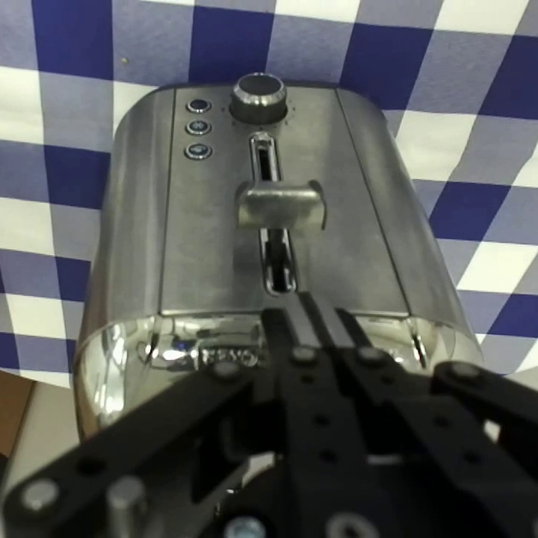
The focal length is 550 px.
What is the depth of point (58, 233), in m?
0.36
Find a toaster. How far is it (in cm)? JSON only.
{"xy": [264, 210], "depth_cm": 17.8}
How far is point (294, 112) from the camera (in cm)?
25.4
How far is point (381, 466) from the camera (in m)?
0.10
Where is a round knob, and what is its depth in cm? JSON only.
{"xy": [258, 99], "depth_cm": 24.3}
